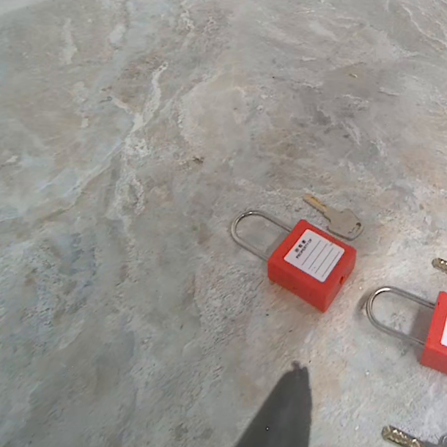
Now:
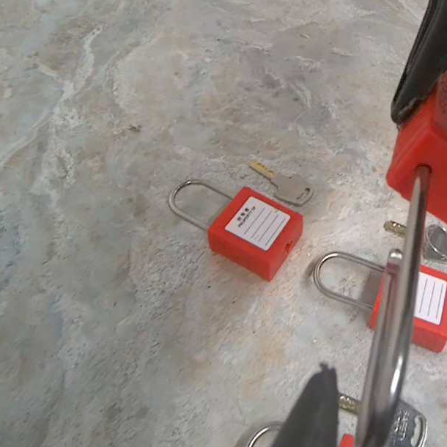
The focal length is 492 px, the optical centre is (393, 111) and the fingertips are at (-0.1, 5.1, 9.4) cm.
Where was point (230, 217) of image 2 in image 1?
[288, 248]
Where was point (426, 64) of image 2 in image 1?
out of view
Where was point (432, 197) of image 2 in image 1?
out of view
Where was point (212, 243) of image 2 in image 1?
[270, 273]
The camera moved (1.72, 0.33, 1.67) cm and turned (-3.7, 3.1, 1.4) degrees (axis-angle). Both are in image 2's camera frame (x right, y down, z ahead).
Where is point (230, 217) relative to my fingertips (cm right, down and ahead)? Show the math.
In image 1: (288, 248)
Lens distortion: small
With the camera's turn undone = (288, 248) rotated by (3.7, -3.1, -1.4) degrees = (265, 219)
Disparity in x = 265 − 230 = 35 px
Pixels from centre = 265 − 393 = -128 px
Depth = (focal length × move right − pixels from centre × move ahead) ÷ disparity = (492 × 1.72 − (-128) × 1.67) ÷ 35 = (846.24 − (-213.76)) ÷ 35 = 1060 ÷ 35 = 30.3 cm
Right of the camera ≈ -10.0 cm
Down from the camera ≈ 6.0 cm
Offset = (right, down, depth) − fingertips = (-10.0, 6.0, 30.3) − (-0.1, 5.1, 9.4) = (-9.9, 0.9, 20.9) cm
Between the fingers? no
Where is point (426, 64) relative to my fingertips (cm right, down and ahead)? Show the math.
In image 1: out of view, so can't triangulate
Estimated depth ≈ 12.8 cm
Right of the camera = (x − centre x) × depth ÷ focal length = (426 − 393) × 12.8 ÷ 492 = 0.9 cm
Down from the camera = (y − centre y) × depth ÷ focal length = (64 − 111) × 12.8 ÷ 492 = -1.2 cm
Offset = (right, down, depth) − fingertips = (0.9, -1.2, 12.8) − (-0.1, 5.1, 9.4) = (1.0, -6.3, 3.4) cm
Between the fingers? no
